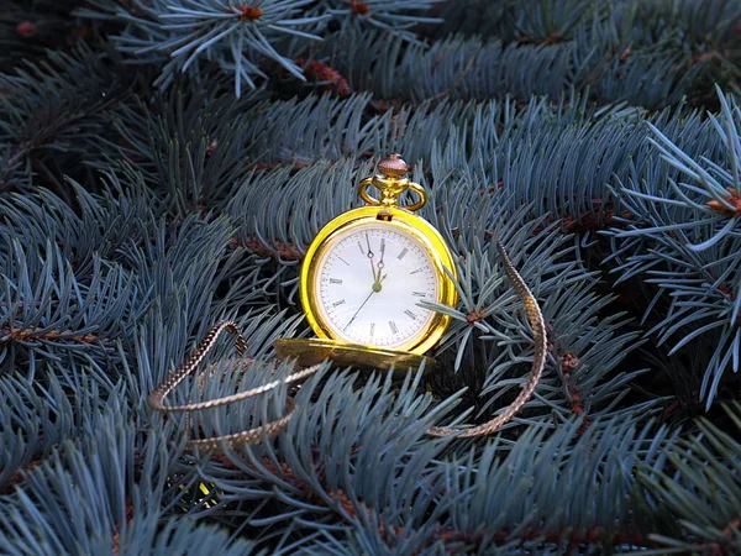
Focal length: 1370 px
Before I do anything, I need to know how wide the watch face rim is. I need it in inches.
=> 1.8 inches.
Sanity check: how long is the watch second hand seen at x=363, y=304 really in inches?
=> 0.8 inches.
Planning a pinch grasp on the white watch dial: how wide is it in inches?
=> 1.5 inches.
